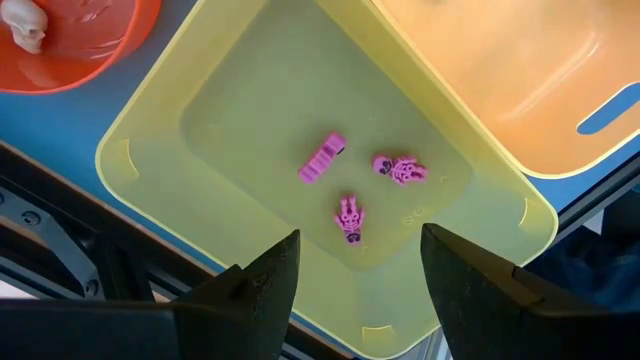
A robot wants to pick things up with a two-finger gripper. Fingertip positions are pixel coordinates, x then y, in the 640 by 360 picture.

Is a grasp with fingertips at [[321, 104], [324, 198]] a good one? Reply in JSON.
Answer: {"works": false, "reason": "blocked"}

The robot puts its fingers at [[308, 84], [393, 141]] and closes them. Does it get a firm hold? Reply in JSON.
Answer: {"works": false, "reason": "misses"}

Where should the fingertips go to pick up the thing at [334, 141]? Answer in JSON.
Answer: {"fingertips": [[302, 135], [342, 171]]}

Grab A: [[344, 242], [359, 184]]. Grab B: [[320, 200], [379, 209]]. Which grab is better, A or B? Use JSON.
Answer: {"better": "B", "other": "blocked"}

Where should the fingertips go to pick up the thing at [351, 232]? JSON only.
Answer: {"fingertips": [[319, 198], [376, 232]]}

